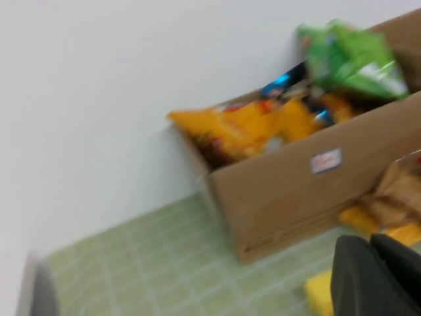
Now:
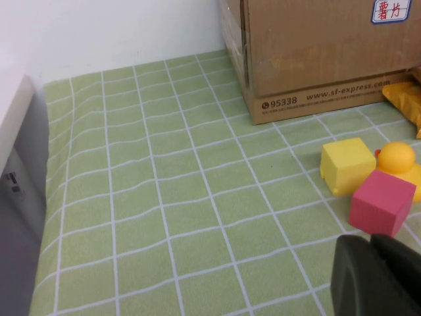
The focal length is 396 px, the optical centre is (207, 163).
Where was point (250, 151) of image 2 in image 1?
[247, 291]
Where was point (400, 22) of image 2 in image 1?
[338, 167]
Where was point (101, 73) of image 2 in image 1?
[96, 235]
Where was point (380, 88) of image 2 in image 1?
[338, 215]
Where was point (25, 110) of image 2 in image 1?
[32, 288]
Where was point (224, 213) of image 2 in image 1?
out of view
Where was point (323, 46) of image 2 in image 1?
[284, 197]
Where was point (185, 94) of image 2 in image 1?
[176, 244]
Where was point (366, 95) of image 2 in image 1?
[328, 223]
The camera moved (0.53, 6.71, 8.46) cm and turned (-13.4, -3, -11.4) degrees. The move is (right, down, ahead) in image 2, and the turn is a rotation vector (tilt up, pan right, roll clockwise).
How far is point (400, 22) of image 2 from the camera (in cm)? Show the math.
In image 1: (338, 167)
Lens distortion: small
Without the rotation = (338, 167) rotated by (13.4, 3, 11.4) degrees = (370, 102)
Disparity in y = 102 - 22 = 80 px
Pixels from centre = 102 - 163 = -61 px
Depth = (focal length * move down - pixels from centre * move ahead) / disparity = (396 * 6.71 - (-61) * 8.46) / 80 = (2657.16 - (-516.06)) / 80 = 3173.22 / 80 = 39.7 cm
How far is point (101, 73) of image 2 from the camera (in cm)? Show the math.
In image 1: (96, 235)
Lens distortion: small
Without the rotation = (96, 235) rotated by (13.4, 3, 11.4) degrees = (116, 121)
Disparity in y = 121 - 73 = 48 px
Pixels from centre = 121 - 163 = -42 px
Depth = (focal length * move down - pixels from centre * move ahead) / disparity = (396 * 6.71 - (-42) * 8.46) / 48 = (2657.16 - (-355.32)) / 48 = 3012.48 / 48 = 62.8 cm
